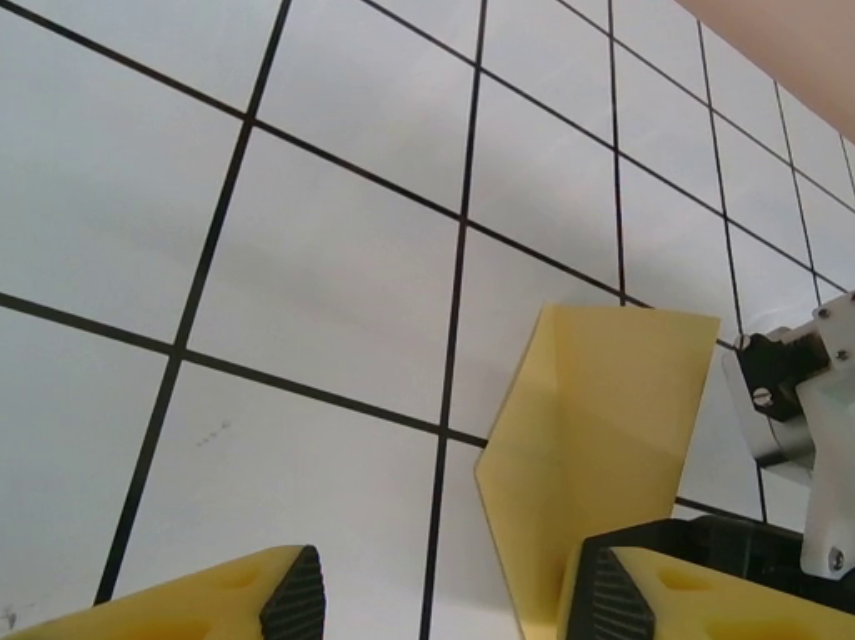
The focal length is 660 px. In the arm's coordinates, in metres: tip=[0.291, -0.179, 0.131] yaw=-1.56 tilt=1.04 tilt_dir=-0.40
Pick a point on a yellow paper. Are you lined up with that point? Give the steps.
Yellow paper: at (587, 434)
Going straight down, the gripper lands at: (210, 614)
Gap right in the image ≈ 0.143 m
Gap up in the image ≈ 0.075 m
Image right, in the arm's axes = (cos(yaw), sin(yaw)) = (cos(-1.56), sin(-1.56)) = (0.011, -1.000)
Image up, in the arm's axes = (-sin(yaw), cos(yaw)) = (1.000, 0.011)
Move = gap right · image right + gap up · image up = 0.143 · (0.011, -1.000) + 0.075 · (1.000, 0.011) = (0.077, -0.142) m
Target = tip + move = (0.291, -0.179) + (0.077, -0.142) = (0.368, -0.321) m
Distance to move = √(0.077² + (-0.142)²) = 0.162 m
Lined up (within 0.02 m)? 0.162 ≥ 0.02, so no
